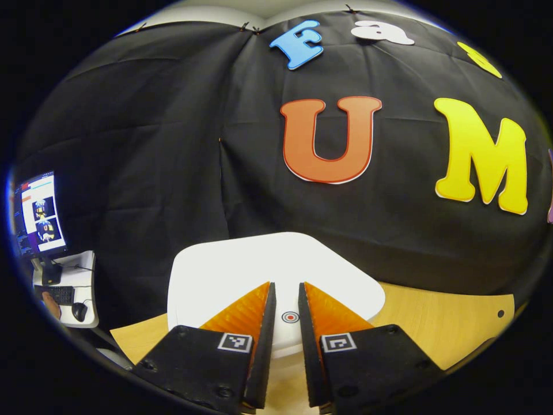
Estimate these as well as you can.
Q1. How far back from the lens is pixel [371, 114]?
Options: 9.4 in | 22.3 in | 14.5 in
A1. 14.5 in

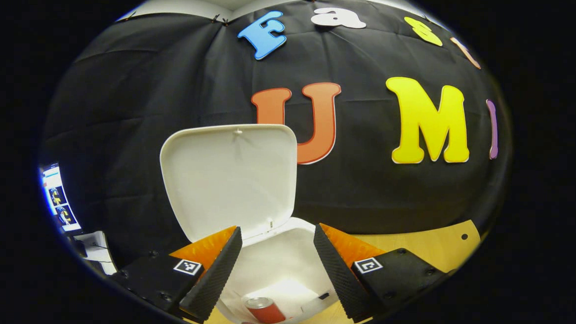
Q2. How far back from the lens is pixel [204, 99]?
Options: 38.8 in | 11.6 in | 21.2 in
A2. 21.2 in

